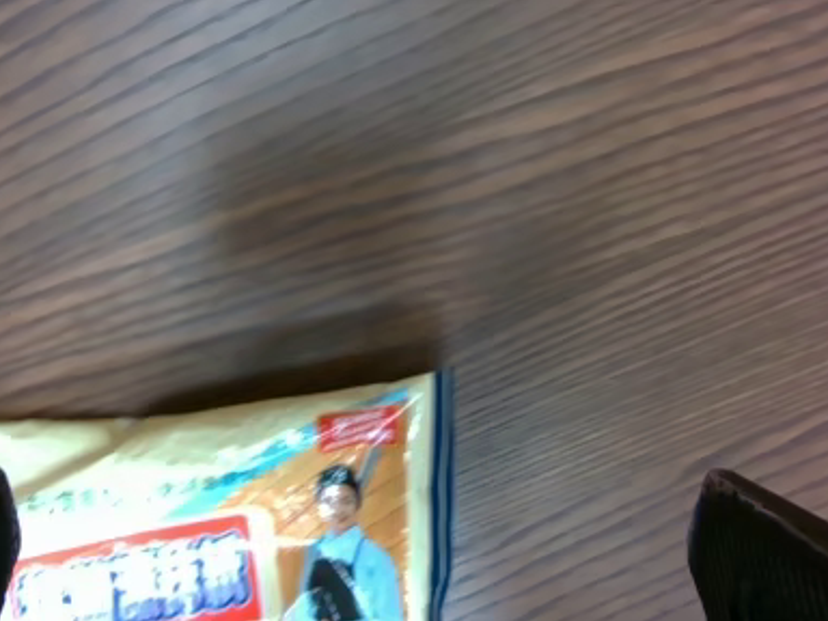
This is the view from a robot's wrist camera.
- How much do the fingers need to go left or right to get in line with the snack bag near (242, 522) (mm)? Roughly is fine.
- left: 38 mm
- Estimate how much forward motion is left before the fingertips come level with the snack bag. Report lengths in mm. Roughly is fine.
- 111 mm
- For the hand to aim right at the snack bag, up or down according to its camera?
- down
